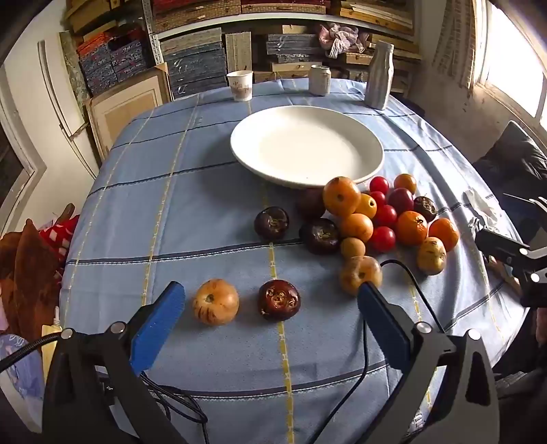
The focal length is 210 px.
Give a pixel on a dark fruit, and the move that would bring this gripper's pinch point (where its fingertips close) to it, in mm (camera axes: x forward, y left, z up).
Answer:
[279, 300], offset (56, -8, -34)

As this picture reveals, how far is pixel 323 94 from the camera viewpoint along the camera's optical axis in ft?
1.689

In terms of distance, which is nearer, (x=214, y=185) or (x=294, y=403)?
(x=294, y=403)

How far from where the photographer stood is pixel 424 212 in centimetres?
24.1

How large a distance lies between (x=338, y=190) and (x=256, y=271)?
125 mm

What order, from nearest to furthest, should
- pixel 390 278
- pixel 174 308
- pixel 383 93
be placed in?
pixel 174 308 < pixel 390 278 < pixel 383 93

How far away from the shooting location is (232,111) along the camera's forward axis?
47.0cm

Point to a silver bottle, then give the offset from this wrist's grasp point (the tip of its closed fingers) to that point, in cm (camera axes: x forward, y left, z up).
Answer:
[379,76], offset (27.1, -29.4, 43.6)

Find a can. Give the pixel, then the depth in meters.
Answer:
(320, 79), 0.476 meters

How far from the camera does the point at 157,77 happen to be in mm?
909

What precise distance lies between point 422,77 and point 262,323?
6.545 feet

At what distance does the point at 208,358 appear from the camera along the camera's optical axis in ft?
0.562

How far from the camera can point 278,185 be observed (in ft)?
0.987

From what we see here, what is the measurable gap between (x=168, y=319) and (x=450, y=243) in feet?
0.975

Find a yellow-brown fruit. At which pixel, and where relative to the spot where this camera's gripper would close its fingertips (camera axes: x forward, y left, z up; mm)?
(216, 301), offset (47, 49, -35)

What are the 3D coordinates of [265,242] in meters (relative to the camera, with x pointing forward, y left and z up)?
(0.247, 0.006, -0.020)

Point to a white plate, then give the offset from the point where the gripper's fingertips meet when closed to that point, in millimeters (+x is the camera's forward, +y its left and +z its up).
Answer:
[369, 161], offset (173, -161, 140)

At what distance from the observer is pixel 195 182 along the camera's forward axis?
317 millimetres

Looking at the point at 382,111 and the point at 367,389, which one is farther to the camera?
the point at 382,111

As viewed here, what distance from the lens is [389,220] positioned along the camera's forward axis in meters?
0.232

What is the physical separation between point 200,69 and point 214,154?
116.1 centimetres

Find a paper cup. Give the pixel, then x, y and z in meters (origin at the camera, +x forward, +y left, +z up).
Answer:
(240,85), at (0.470, 0.080, 0.374)

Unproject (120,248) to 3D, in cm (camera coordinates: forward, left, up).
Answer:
(24.8, 21.7, -3.3)
